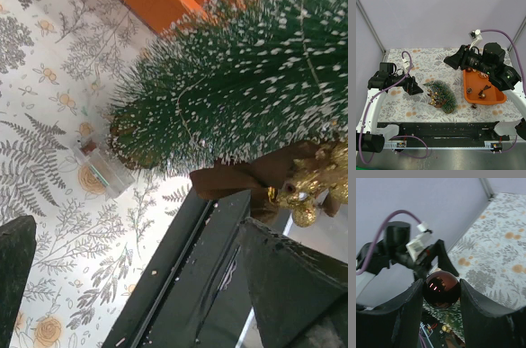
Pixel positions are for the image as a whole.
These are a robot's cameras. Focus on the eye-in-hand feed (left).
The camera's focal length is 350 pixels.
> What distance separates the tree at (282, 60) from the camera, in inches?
I'd say 6 in.
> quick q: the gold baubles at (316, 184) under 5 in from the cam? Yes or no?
no
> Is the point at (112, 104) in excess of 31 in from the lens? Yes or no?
no
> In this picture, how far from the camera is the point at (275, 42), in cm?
Depth: 15 cm.
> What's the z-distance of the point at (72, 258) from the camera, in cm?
It's roughly 38 cm from the lens.
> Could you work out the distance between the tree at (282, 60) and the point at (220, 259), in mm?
Around 361 mm, point to point.
